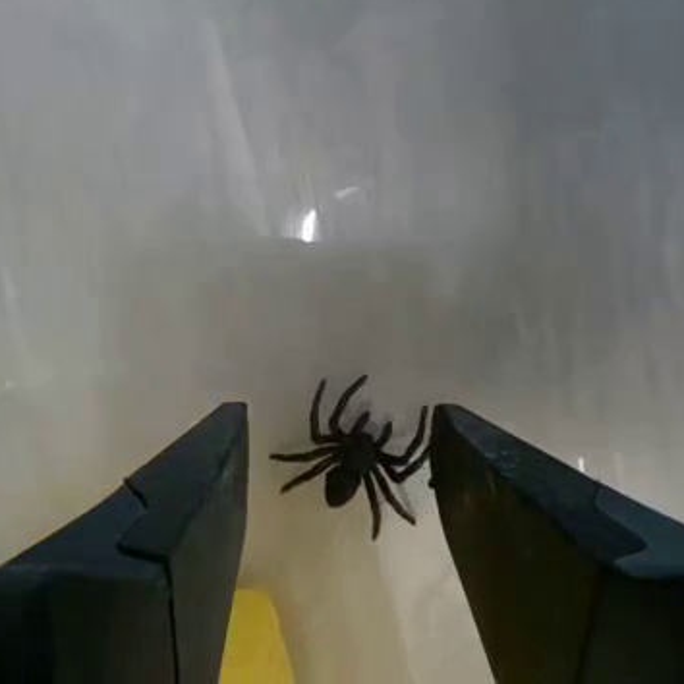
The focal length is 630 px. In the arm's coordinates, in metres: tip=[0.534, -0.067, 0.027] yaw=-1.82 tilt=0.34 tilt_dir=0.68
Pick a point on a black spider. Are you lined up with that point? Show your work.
Black spider: at (352, 455)
Spot straight below the gripper: (372, 411)
Offset right in the image ≈ -0.004 m
Offset up in the image ≈ -0.009 m
Image right, in the arm's axes = (cos(yaw), sin(yaw)) = (cos(-1.82), sin(-1.82)) = (-0.247, -0.969)
Image up, in the arm's axes = (-sin(yaw), cos(yaw)) = (0.969, -0.247)
Move = offset right × image right + offset up × image up = -0.004 × (-0.247, -0.969) + (-0.009) × (0.969, -0.247) = (-0.008, 0.006) m
Target = tip + move = (0.534, -0.067) + (-0.008, 0.006) = (0.526, -0.061) m
Distance to move = √((-0.008)² + 0.006²) = 0.010 m
Lined up (within 0.02 m)? 0.010 < 0.02, so yes
